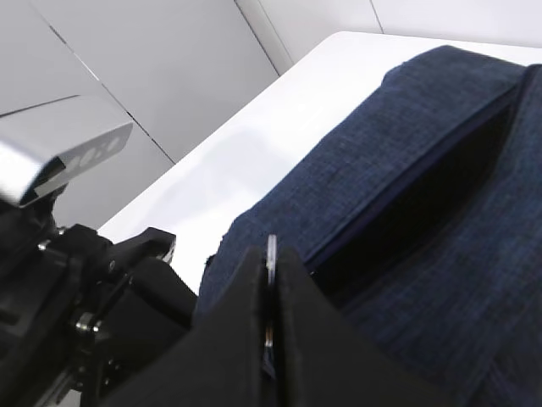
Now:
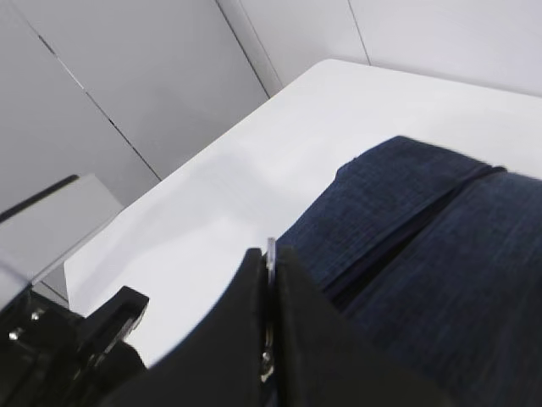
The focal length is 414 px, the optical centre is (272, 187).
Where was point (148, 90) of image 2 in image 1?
[161, 78]
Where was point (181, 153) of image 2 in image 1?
[197, 140]
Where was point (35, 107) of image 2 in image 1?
[51, 101]
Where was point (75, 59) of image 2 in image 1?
[88, 51]
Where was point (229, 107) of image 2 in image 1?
[242, 91]
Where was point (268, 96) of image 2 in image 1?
[278, 74]
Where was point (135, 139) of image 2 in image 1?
[151, 128]
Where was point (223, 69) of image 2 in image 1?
[234, 53]
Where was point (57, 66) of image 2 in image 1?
[70, 59]
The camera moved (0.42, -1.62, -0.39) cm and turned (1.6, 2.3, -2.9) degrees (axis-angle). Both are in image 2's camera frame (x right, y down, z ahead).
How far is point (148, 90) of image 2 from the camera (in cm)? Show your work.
Match in image 1: (161, 78)
Lens distortion: small
Corrected for the turn = (161, 78) rotated by (-1.6, -2.3, 2.9) degrees = (149, 83)
Shift in y = 83 − 90 = -7 px, too small to triangulate
Depth ≈ 106.3 cm
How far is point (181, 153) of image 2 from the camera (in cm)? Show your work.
Match in image 1: (197, 140)
Lens distortion: small
Corrected for the turn = (197, 140) rotated by (-1.6, -2.3, 2.9) degrees = (182, 147)
Shift in y = 147 − 153 = -6 px, too small to triangulate
Depth ≈ 117.5 cm
